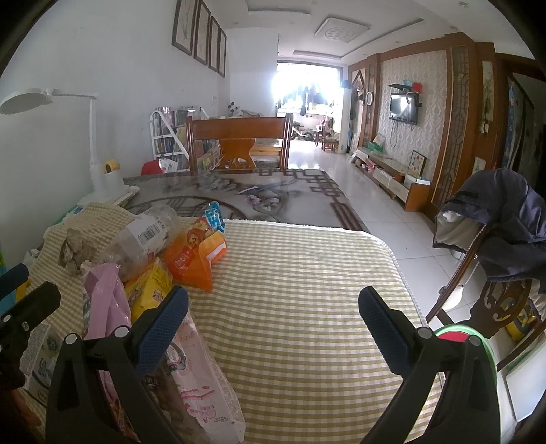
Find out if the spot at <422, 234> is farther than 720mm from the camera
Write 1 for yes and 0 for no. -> 1
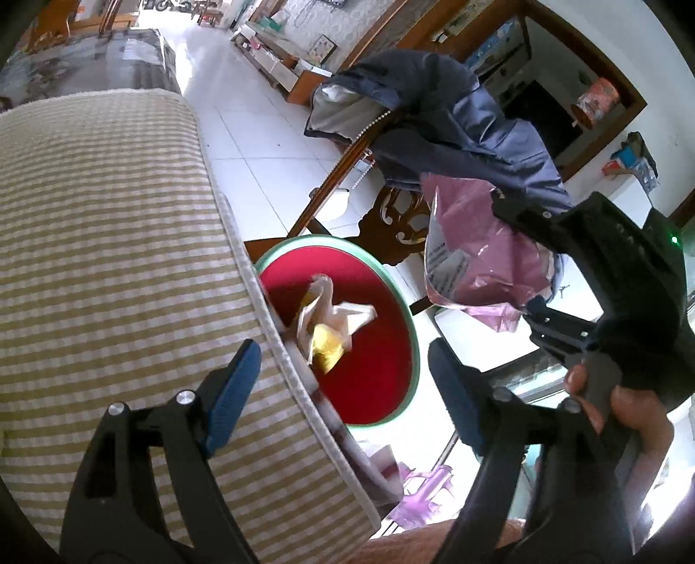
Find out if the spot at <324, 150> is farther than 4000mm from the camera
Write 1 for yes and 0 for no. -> 0
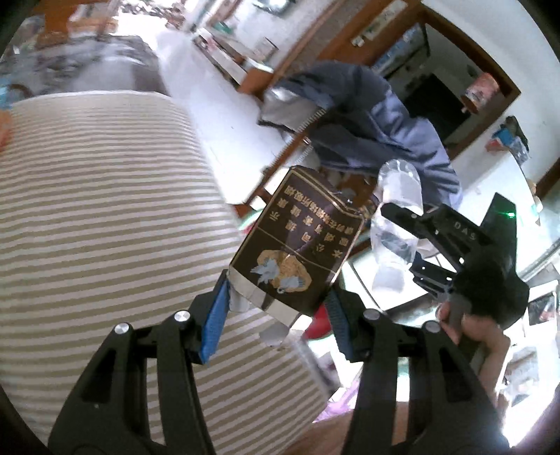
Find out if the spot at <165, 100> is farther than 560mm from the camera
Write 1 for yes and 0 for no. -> 0
